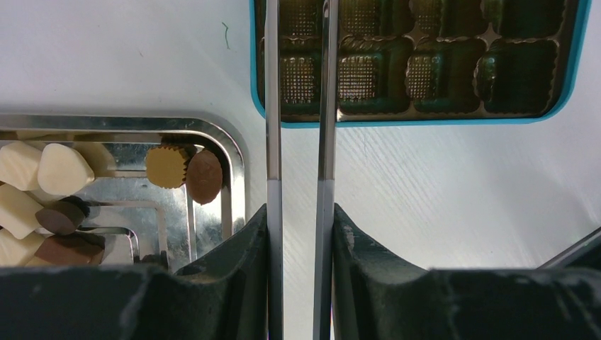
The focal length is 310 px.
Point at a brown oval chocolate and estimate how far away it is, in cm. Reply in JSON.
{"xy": [205, 173], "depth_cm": 20.9}
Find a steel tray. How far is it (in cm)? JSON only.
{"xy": [157, 228], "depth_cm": 23.3}
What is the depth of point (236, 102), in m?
0.216
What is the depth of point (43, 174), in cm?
19.9
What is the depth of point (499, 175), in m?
0.246
